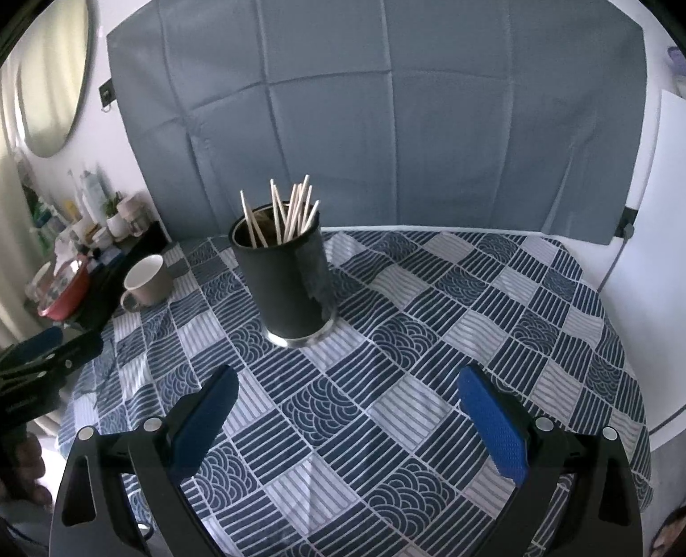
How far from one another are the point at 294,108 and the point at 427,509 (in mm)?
593

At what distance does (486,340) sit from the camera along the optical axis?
1.123 ft

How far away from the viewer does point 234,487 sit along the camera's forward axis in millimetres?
226

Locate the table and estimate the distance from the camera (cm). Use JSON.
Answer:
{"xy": [502, 332], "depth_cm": 34.9}

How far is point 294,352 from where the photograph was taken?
0.36m

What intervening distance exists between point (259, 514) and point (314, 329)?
0.25m

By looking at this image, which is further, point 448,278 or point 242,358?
point 448,278

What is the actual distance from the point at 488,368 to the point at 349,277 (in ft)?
0.87

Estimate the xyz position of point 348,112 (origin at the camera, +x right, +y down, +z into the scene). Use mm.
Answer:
(8, -280, 402)

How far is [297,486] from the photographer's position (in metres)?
0.23

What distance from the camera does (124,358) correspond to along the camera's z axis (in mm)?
364

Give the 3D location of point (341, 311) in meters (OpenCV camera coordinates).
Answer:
(-0.002, 0.050, 0.412)

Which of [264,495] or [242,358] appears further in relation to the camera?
[242,358]

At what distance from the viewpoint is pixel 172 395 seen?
31.7 centimetres

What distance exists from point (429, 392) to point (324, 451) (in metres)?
0.14

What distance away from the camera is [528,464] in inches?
1.93

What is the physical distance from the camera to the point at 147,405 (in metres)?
0.30

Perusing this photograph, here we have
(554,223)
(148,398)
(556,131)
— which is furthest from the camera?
(554,223)
